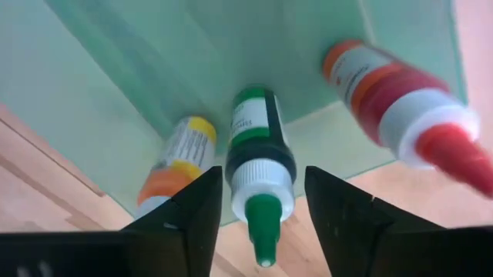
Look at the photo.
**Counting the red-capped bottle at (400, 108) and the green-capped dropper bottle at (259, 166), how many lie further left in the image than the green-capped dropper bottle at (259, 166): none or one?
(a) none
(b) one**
(a) none

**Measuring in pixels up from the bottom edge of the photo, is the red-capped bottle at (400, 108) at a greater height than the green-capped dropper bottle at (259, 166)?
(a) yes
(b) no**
(a) yes

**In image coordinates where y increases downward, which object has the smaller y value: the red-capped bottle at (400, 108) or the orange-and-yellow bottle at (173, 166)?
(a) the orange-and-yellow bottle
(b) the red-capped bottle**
(b) the red-capped bottle

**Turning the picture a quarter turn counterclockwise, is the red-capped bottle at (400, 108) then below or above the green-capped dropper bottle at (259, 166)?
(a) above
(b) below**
(a) above

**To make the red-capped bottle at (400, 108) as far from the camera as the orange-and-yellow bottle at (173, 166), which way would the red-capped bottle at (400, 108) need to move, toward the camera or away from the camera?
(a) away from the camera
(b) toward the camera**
(a) away from the camera

